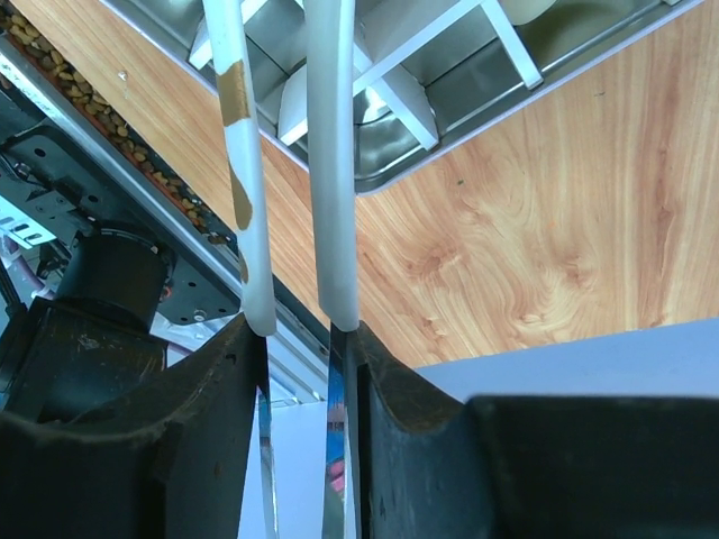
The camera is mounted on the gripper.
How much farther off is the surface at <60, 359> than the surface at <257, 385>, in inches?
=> about 3.3 in
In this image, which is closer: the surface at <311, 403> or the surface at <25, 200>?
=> the surface at <25, 200>
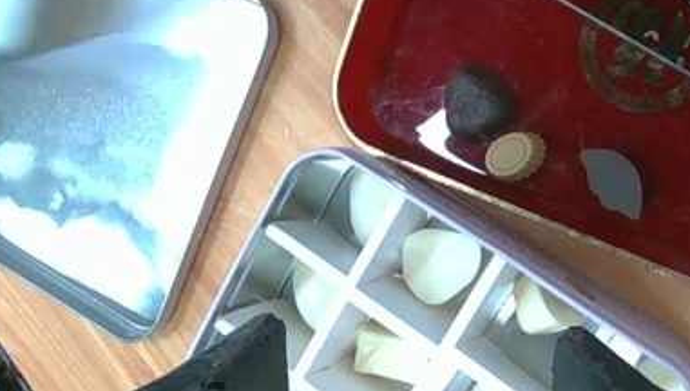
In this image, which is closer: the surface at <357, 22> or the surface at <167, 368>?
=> the surface at <357, 22>
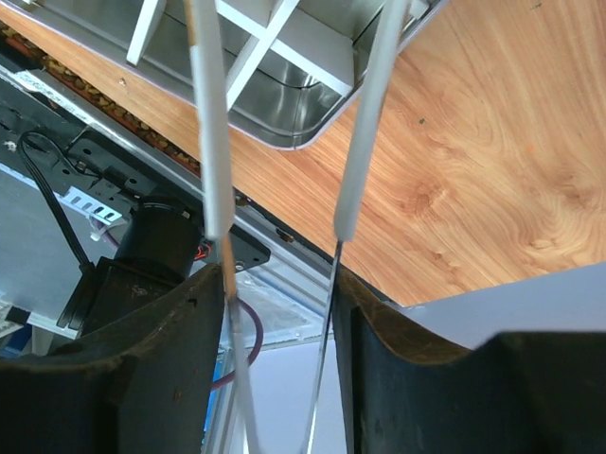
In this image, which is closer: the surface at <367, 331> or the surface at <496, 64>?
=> the surface at <367, 331>
